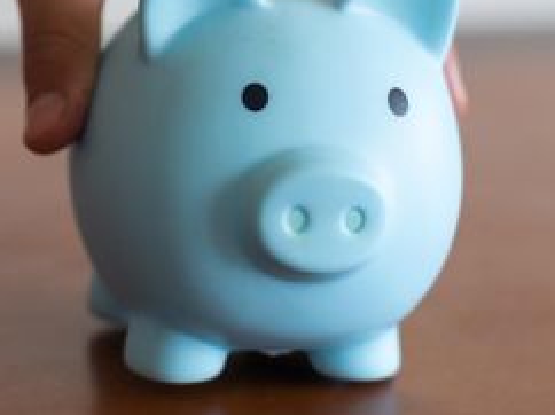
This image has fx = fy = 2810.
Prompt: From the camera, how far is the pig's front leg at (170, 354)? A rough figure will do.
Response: 71 centimetres

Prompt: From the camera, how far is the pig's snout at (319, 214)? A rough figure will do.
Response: 66 centimetres

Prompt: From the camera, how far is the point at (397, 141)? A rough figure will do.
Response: 68 centimetres

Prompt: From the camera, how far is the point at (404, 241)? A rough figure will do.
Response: 68 centimetres

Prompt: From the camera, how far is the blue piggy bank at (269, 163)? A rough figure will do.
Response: 67 centimetres

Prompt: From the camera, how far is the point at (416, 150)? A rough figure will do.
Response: 69 centimetres

